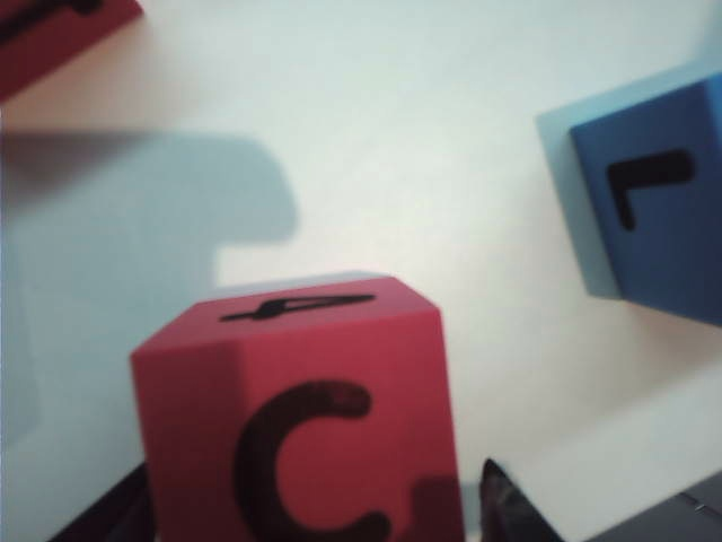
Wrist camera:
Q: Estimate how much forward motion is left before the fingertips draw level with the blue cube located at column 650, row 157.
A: 4.3 cm
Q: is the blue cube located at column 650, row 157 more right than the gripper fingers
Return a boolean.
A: True
